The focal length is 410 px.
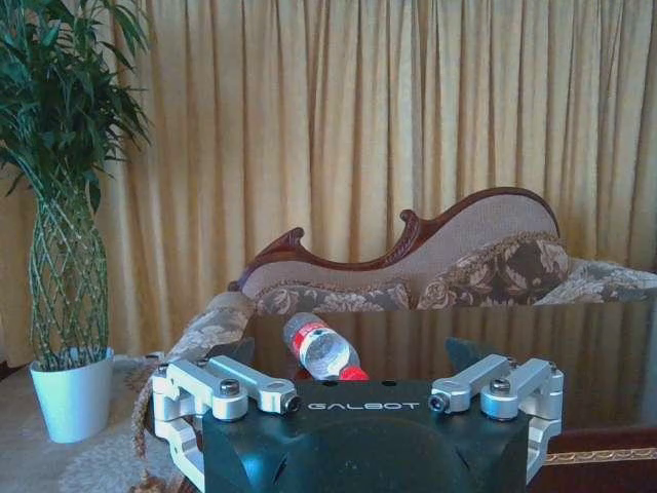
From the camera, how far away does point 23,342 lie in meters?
2.450

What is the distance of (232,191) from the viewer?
96.86 inches

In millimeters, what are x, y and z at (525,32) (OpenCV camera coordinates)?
(1221, -1376, 2517)

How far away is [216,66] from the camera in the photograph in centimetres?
235.8

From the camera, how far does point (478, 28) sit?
249.4 cm

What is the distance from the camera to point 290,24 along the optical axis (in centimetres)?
236.3

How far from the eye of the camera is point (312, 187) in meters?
2.495

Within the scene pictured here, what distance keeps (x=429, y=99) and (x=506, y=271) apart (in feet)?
4.176

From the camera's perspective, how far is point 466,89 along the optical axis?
2.534 m

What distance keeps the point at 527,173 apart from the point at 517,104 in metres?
0.442

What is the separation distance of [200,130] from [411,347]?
7.034ft

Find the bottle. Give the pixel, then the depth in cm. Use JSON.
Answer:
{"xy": [323, 352], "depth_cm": 53.7}

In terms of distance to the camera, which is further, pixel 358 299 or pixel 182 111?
pixel 182 111

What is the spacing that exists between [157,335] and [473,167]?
2272 mm

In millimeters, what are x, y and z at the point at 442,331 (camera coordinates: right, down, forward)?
(201, 142, 721)

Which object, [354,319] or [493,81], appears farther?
[493,81]

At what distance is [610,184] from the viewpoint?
2.710 m

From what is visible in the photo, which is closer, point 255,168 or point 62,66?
point 62,66
